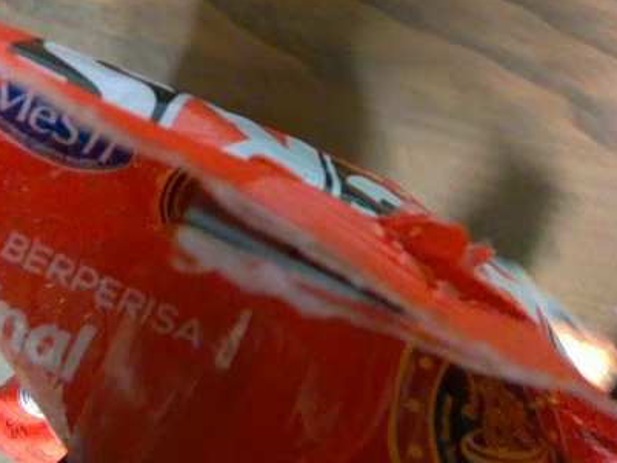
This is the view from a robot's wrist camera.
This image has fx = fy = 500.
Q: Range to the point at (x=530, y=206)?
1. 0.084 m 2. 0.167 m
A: 2.
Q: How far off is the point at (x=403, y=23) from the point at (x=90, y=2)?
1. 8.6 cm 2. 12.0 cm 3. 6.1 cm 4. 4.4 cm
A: 1.
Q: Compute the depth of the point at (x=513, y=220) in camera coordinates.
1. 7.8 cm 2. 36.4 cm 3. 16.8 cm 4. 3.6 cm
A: 3.
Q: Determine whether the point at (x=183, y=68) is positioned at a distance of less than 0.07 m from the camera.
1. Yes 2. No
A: 2.
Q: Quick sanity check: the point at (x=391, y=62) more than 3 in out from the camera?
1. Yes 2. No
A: 1.
